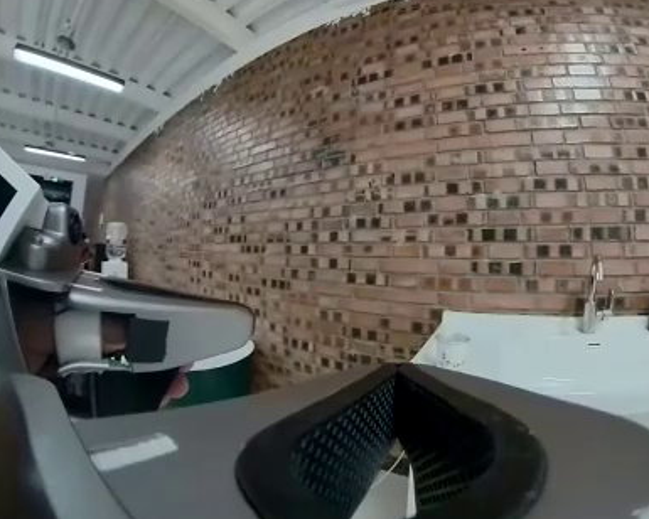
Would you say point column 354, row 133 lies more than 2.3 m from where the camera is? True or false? false
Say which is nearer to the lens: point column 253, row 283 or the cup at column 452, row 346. the cup at column 452, row 346
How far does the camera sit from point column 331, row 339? 119.5 cm
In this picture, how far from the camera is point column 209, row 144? 194.2 cm
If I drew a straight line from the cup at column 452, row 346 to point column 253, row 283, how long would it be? 126.2 cm
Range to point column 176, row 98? 263.2 cm
